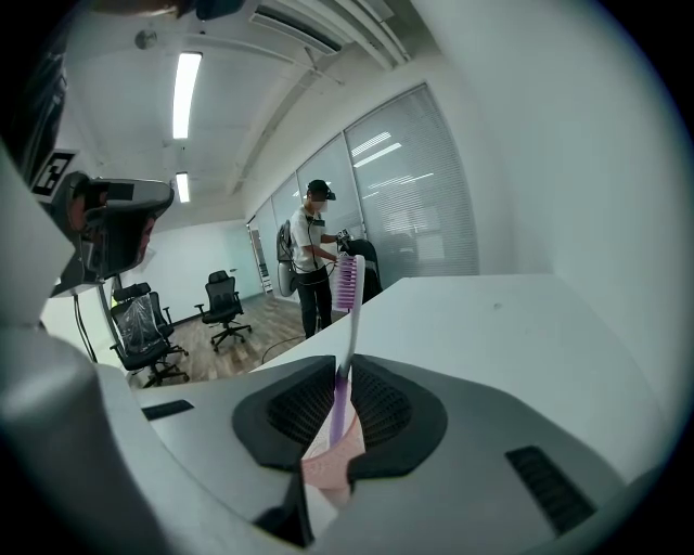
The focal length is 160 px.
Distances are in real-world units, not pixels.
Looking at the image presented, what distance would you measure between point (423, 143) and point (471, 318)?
1551 mm

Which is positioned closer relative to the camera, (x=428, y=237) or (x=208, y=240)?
(x=428, y=237)

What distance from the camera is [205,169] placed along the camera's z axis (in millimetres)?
2541

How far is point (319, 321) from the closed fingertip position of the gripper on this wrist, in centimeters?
168.1

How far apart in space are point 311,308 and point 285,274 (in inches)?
17.32

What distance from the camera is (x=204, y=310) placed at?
3.527 m

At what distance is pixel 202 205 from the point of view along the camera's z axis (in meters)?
3.488

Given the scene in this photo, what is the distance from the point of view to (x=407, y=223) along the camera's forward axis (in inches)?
58.23

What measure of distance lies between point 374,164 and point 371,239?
0.801m

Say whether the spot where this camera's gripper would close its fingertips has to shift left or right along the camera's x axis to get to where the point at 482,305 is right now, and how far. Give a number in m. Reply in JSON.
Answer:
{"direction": "right", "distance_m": 0.341}

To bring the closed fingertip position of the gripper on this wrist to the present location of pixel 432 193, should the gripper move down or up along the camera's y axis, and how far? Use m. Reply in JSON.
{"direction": "up", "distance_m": 0.776}

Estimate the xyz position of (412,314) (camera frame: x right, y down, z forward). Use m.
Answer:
(0.170, 0.095, 0.385)

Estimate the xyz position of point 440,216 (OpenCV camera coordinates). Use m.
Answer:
(0.833, -0.523, 1.251)

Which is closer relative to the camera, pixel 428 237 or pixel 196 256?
pixel 428 237

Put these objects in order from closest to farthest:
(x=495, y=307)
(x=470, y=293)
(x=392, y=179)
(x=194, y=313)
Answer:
(x=495, y=307)
(x=470, y=293)
(x=392, y=179)
(x=194, y=313)

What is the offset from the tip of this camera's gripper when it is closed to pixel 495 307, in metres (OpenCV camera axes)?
(0.357, 0.018, 0.192)

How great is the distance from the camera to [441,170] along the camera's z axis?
3.643 ft

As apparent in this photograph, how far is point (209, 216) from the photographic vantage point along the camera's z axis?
3660mm

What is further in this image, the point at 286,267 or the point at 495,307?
the point at 286,267

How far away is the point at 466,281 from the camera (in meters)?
0.496

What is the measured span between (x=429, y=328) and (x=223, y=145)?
3.989 metres

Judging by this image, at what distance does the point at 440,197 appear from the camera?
120.0 cm

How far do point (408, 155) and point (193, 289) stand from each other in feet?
16.925

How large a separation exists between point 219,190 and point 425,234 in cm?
525.4

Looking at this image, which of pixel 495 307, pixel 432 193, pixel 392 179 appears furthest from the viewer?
pixel 392 179

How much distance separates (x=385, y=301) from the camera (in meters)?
0.510

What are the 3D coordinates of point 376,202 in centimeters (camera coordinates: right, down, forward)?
(34.2, -78.3, 161.6)
